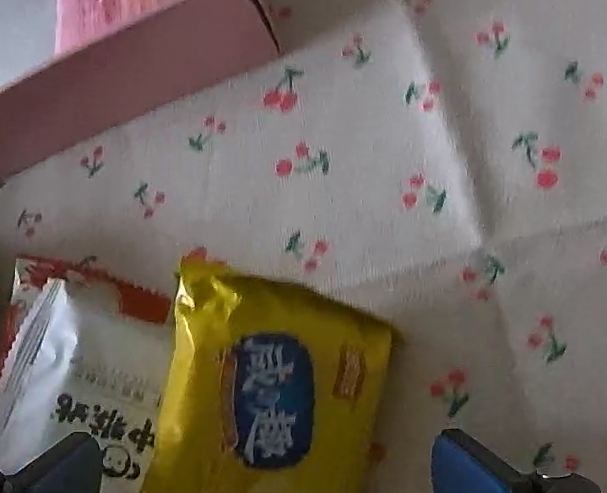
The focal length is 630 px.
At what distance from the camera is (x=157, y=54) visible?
198 mm

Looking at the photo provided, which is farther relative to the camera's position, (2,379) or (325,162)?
(325,162)

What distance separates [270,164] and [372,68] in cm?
4.7

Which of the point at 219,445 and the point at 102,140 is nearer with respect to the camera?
the point at 219,445

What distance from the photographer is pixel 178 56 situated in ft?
0.66

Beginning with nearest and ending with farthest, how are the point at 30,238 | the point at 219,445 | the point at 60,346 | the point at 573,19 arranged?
the point at 219,445 → the point at 60,346 → the point at 573,19 → the point at 30,238

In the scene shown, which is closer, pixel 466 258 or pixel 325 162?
pixel 466 258

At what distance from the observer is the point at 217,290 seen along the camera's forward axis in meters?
0.15

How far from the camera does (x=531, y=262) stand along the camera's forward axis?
0.17 m

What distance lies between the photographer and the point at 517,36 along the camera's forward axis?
0.19m

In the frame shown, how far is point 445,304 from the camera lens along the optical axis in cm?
17.1

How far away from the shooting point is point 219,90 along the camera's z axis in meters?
0.22

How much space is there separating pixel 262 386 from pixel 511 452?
0.07 metres

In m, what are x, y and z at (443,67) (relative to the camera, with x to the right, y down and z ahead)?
(0.045, -0.058, 0.195)

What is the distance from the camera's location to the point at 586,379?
0.15 metres

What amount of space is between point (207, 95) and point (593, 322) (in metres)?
0.15

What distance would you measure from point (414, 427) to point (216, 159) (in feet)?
0.35

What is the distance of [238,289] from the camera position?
0.495ft

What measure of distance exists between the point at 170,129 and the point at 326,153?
0.06m

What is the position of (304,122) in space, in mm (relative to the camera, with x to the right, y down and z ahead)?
(0, -40, 204)

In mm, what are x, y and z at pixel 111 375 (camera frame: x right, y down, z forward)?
(-52, 35, 163)

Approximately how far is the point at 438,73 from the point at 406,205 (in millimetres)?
47

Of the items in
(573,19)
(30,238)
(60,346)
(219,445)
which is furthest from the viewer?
(30,238)
